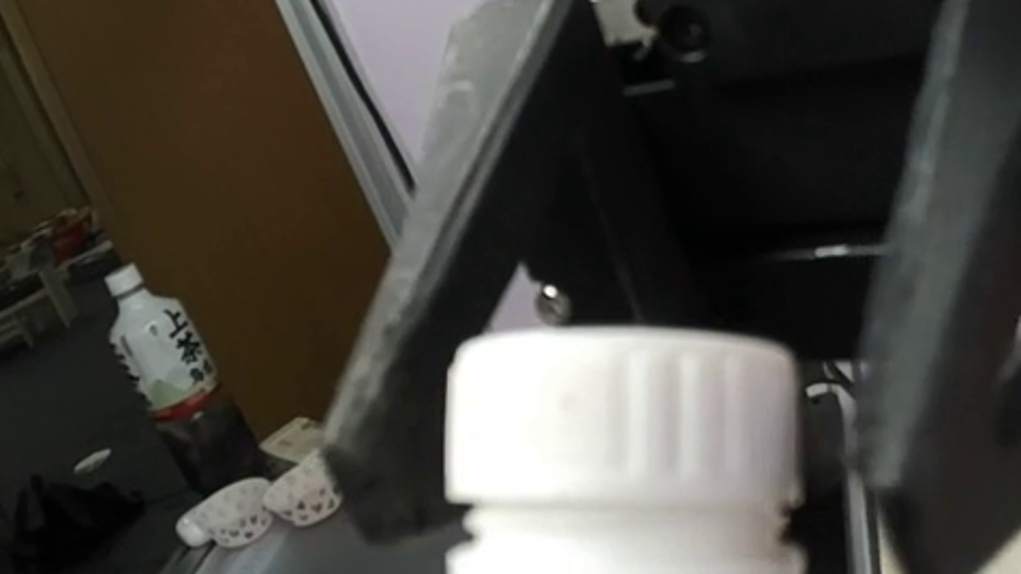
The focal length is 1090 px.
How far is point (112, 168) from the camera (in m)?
1.547
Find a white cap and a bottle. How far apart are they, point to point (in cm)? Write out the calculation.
White cap: pixel (564, 416), depth ≈ 7.8 cm
Bottle: pixel (626, 465), depth ≈ 7.7 cm
Difference across the image ≈ 0.6 cm
Depth difference = 7.8 - 7.7 = 0.1 cm
Straight-line distance = √(difference across the image² + depth difference²) = √(0.6² + 0.1²) = 0.6 cm
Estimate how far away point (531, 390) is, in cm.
8.0
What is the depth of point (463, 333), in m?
0.119
